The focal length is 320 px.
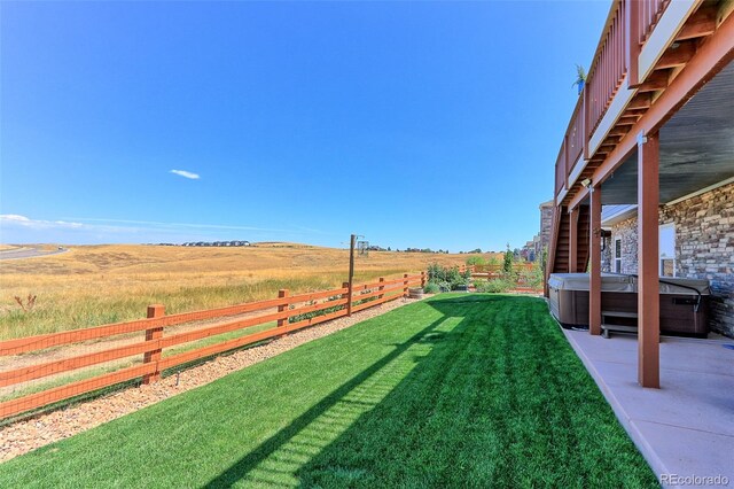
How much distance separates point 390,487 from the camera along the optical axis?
1.92m

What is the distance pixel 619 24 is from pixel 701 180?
3.66 m

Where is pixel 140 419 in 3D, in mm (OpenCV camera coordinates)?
(-2071, 1599, 2945)

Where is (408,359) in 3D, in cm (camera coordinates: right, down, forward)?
(59, 163, 457)

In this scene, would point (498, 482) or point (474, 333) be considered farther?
point (474, 333)

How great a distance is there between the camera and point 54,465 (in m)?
2.24

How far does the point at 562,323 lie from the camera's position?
597 cm

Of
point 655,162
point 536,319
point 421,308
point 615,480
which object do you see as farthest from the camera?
point 421,308

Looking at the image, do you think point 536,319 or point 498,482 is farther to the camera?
point 536,319

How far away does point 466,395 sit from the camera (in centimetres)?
326

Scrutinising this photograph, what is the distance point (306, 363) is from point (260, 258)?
42666 millimetres

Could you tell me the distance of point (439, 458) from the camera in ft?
7.26

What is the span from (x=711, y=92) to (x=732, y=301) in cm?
436

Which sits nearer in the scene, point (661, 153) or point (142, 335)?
point (661, 153)

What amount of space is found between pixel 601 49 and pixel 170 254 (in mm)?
54264

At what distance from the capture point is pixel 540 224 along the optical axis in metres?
24.0

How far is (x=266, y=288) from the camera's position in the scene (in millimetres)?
15328

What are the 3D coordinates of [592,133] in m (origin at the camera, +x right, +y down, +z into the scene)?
(3.17, -1.56, 4.53)

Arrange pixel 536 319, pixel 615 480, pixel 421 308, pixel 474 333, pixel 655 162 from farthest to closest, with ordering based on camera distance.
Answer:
pixel 421 308 → pixel 536 319 → pixel 474 333 → pixel 655 162 → pixel 615 480

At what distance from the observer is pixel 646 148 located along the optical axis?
3.06 meters

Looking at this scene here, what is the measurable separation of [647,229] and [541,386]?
1.86 m

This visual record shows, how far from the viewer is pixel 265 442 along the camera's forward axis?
249cm

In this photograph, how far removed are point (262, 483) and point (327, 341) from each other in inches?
151
